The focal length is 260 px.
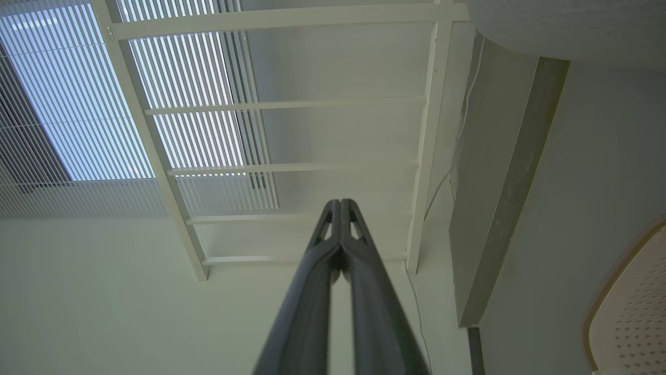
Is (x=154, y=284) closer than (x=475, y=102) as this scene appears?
No

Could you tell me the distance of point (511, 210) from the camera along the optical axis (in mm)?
684

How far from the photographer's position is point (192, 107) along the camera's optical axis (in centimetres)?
74.1

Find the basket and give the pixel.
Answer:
(637,307)

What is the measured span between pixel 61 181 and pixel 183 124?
0.839 m

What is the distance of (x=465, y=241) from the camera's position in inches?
34.25

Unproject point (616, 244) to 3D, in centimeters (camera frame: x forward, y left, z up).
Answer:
(43.3, -51.3, -10.3)

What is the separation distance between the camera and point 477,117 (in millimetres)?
764

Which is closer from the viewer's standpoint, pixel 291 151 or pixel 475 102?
pixel 475 102

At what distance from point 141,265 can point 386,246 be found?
1.047m

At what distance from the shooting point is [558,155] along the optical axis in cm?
55.5

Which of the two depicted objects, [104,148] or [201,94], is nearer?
[201,94]

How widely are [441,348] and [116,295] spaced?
51.87 inches

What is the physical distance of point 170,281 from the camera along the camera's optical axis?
1.045 m

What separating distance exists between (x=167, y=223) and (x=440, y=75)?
48.30 inches

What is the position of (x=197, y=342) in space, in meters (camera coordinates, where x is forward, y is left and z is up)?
(0.954, 0.514, -0.594)

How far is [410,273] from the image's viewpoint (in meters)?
0.986

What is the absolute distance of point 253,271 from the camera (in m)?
1.042
